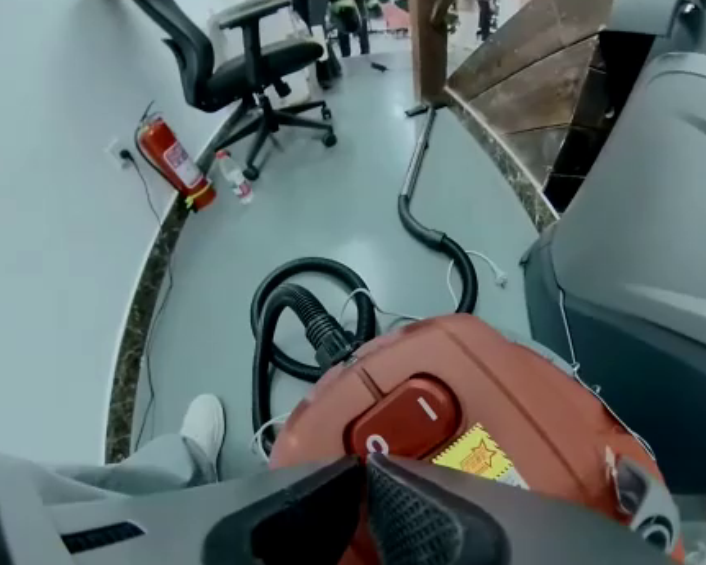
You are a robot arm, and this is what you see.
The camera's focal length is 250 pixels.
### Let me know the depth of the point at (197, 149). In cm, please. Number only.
123.8

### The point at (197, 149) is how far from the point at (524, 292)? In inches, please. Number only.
65.9

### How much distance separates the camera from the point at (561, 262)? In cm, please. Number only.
42.8

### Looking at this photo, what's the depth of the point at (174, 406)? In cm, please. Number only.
57.2

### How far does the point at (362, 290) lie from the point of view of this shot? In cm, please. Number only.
56.5

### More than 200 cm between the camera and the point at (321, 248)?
nope

